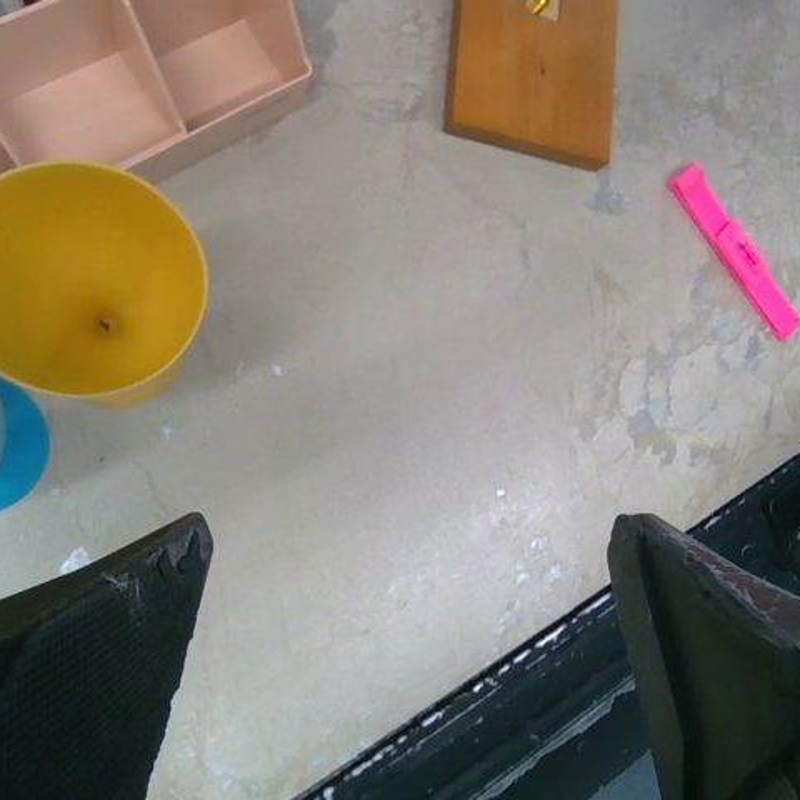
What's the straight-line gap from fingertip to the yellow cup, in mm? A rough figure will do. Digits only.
245
